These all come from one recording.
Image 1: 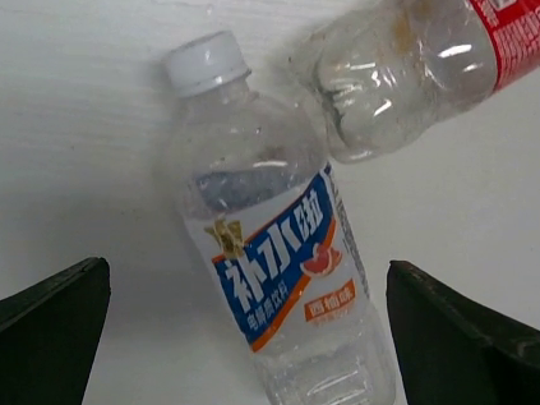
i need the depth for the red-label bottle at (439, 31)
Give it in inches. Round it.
8
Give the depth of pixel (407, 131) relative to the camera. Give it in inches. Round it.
8
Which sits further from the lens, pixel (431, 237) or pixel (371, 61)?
pixel (431, 237)
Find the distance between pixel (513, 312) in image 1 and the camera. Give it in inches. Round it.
13
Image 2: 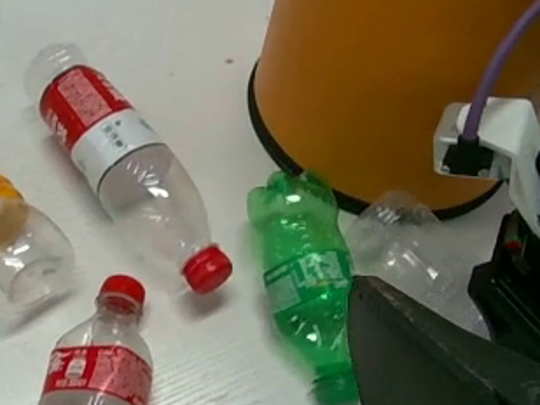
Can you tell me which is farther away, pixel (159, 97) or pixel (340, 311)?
pixel (159, 97)
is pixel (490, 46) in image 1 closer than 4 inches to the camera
nope
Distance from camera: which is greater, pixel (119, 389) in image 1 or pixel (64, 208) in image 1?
pixel (119, 389) in image 1
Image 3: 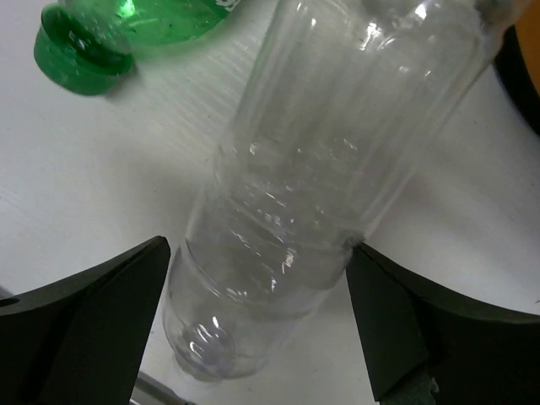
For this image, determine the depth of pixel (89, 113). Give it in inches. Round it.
6
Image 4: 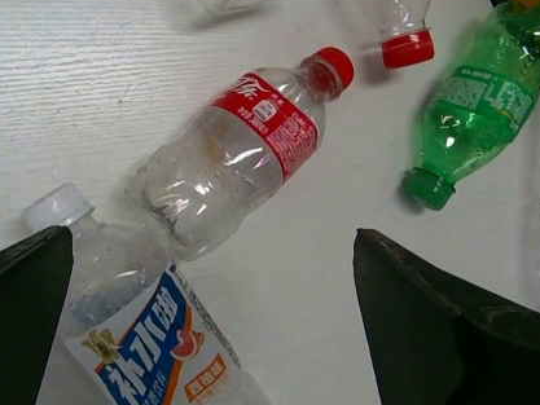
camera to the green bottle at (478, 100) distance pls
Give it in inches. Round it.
14
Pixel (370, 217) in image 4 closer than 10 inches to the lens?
nope
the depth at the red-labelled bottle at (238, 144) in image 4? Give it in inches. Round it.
11
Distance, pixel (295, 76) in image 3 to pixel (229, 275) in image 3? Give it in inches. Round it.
4
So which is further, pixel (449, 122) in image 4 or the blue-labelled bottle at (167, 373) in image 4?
pixel (449, 122) in image 4
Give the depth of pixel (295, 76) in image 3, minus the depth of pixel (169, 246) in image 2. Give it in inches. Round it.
-13
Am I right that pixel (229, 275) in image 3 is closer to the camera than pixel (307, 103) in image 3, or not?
nope
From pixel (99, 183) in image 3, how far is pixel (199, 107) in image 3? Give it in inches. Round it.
3
